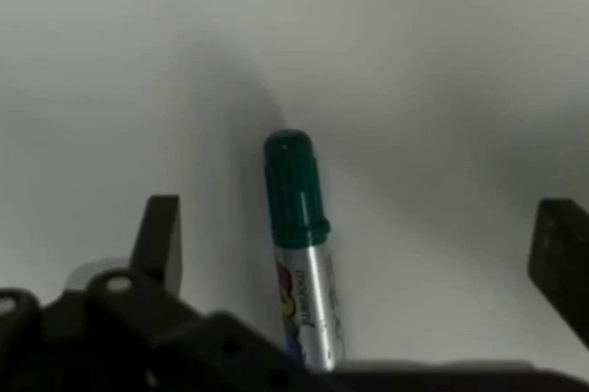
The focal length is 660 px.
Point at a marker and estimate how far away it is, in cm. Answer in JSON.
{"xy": [300, 226], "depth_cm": 19.5}
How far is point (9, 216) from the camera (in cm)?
21.3
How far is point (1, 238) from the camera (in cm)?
21.5
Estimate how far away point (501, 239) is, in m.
0.21
